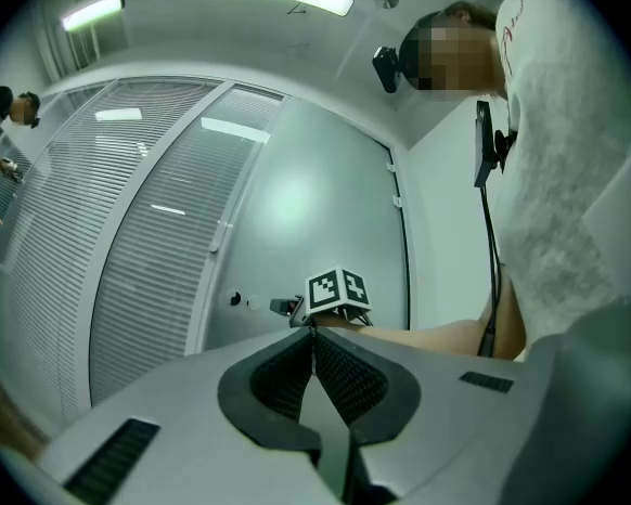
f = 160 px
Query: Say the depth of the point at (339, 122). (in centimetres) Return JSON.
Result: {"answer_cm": 97.5}
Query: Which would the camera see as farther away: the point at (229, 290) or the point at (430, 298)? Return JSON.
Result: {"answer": "point at (430, 298)"}
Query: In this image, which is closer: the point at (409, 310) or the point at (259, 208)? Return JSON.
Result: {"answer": "point at (259, 208)"}
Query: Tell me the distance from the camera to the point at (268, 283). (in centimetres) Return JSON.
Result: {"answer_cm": 55.2}
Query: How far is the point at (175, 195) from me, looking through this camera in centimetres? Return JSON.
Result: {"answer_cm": 49.3}
